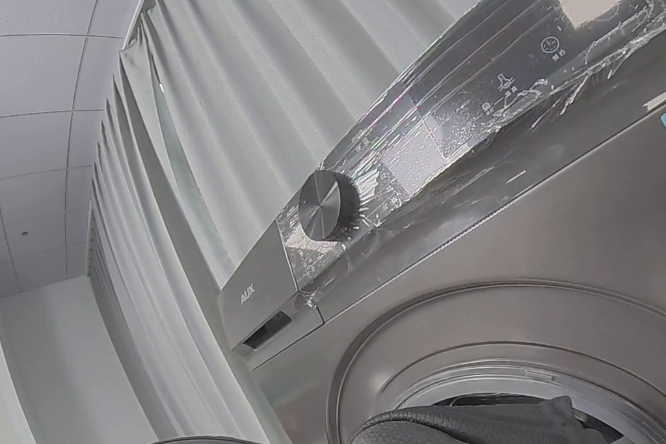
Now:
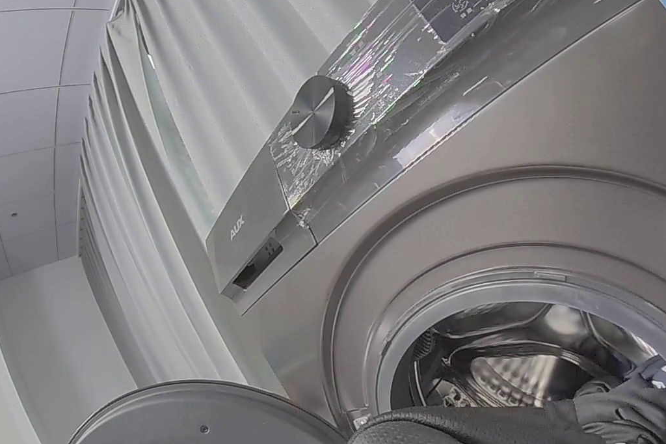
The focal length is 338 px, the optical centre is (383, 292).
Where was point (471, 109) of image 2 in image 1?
[468, 221]
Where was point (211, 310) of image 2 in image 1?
[224, 353]
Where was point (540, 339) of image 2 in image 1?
hidden
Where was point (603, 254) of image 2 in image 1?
[588, 356]
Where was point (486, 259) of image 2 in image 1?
[480, 352]
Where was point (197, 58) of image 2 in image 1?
[209, 96]
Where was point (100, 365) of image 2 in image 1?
[106, 387]
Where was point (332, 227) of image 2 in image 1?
[339, 310]
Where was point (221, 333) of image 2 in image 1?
[229, 367]
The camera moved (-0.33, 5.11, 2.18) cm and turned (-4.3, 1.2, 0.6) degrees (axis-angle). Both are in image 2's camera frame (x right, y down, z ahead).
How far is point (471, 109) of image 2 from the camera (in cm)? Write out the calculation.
Same point in image 1: (468, 221)
Lens distortion: too large to triangulate
Depth ≈ 19.3 cm
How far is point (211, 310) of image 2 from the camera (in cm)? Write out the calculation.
Same point in image 1: (224, 353)
Lens distortion: too large to triangulate
Depth ≈ 126.4 cm
